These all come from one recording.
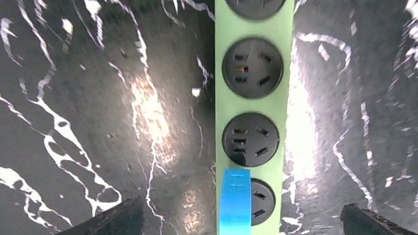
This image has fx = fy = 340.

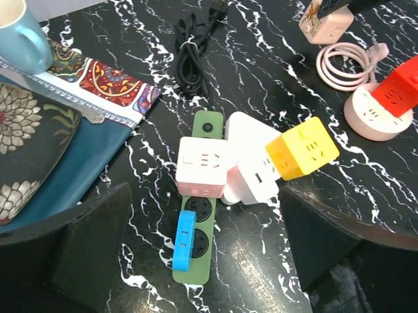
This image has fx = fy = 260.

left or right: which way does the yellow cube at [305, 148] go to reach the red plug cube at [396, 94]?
Right
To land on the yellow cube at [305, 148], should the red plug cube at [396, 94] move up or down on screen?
Down
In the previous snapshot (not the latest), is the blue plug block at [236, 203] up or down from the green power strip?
Down
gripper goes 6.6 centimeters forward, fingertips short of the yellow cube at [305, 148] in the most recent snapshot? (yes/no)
Yes
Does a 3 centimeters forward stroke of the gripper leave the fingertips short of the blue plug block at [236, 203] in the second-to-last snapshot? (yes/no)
No
